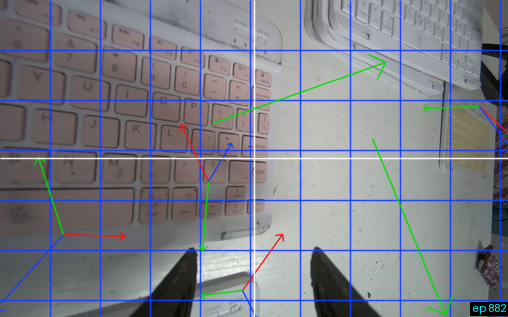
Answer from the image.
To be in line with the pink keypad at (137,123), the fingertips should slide 6cm left.
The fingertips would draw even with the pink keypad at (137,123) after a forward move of 3cm.
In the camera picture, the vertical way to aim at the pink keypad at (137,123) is up.
